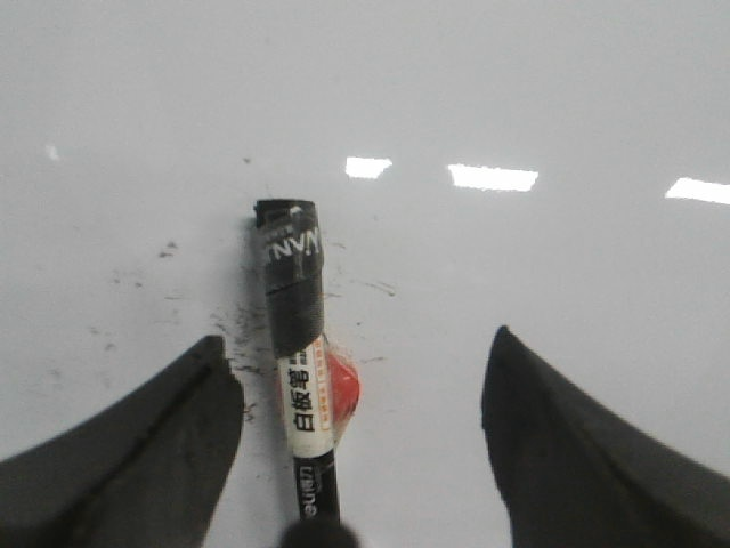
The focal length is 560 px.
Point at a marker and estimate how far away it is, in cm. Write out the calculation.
Position in the image: (288, 225)
Opposite edges: (284, 199), (326, 516)
Size in the image = √((326 - 284)² + (516 - 199)²) = 320 px
Real size ≈ 10.5 cm
Depth = focal length · real size / size in the image = 560 · 10.5 / 320 = 18.4 cm
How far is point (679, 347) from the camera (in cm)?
22.1
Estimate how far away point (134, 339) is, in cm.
19.7
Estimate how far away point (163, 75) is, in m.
0.186
